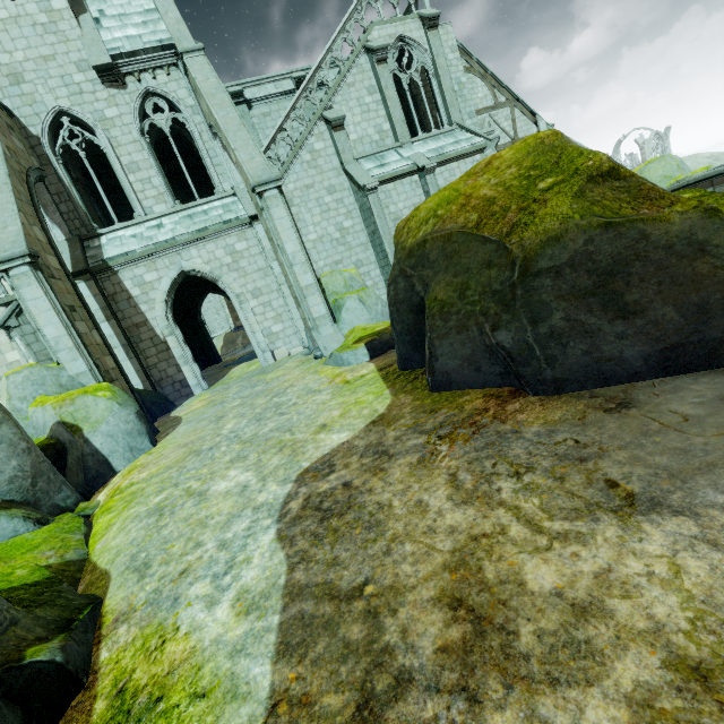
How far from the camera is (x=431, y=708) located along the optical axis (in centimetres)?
186

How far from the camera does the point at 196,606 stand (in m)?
3.21

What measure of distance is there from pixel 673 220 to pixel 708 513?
3331 mm

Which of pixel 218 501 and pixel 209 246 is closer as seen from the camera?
pixel 218 501

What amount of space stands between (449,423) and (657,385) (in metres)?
2.21

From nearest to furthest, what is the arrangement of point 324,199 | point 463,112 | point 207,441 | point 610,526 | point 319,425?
point 610,526 < point 319,425 < point 207,441 < point 324,199 < point 463,112

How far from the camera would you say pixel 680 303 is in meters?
3.85

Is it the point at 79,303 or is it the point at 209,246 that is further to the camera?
the point at 209,246

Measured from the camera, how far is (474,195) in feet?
20.3

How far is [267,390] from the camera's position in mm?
10578

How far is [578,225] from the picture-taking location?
434 centimetres

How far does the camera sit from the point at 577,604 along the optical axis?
2068mm

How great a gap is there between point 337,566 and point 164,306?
14.1m

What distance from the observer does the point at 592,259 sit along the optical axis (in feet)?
13.9

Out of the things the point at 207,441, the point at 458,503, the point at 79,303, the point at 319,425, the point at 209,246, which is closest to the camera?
the point at 458,503

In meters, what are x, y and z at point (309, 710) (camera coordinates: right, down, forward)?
(-0.30, 1.99, 2.06)

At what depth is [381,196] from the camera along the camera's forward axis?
16984 millimetres

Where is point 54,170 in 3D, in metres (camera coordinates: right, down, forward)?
(-11.25, -7.02, 13.26)

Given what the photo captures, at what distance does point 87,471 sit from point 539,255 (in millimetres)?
9935

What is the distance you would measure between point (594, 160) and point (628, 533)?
5.07m

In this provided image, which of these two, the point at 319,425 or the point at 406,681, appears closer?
the point at 406,681

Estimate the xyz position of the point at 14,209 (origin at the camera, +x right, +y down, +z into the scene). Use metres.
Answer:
(-9.53, -4.17, 9.91)

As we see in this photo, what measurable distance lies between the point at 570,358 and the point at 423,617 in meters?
3.28
